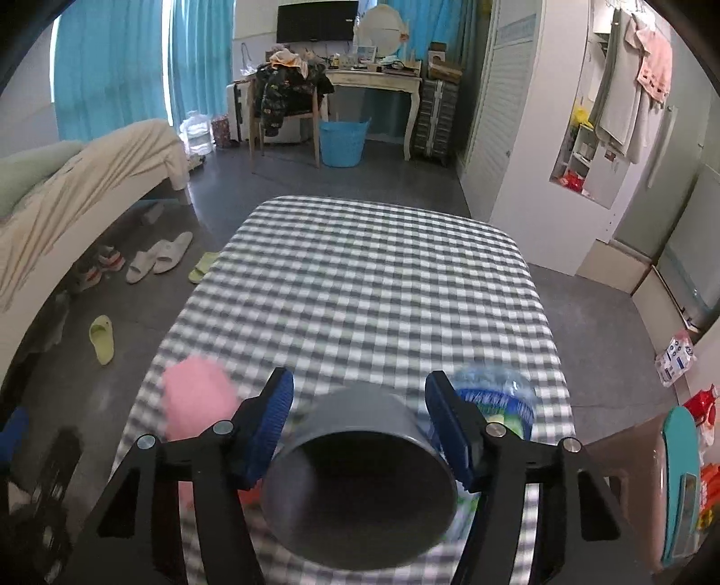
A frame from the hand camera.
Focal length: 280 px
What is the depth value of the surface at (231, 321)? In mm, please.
243 mm

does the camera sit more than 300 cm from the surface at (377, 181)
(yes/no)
no

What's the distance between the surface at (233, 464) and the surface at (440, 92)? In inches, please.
87.9 in

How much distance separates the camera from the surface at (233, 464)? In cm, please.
6.1 cm

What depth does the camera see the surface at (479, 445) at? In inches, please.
2.7 in

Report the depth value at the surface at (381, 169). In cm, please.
178.2 cm

